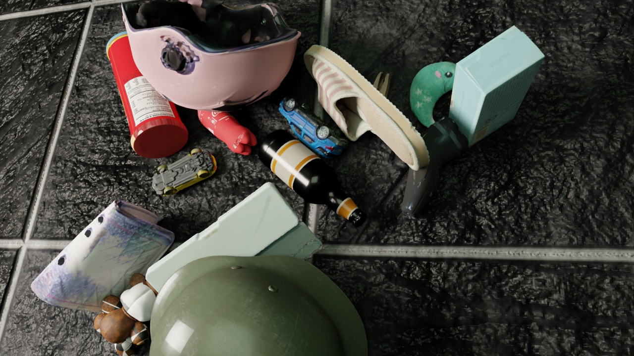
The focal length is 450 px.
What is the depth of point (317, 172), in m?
0.605
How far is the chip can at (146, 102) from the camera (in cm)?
75.4
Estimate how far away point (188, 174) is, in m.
0.698
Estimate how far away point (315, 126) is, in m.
0.645
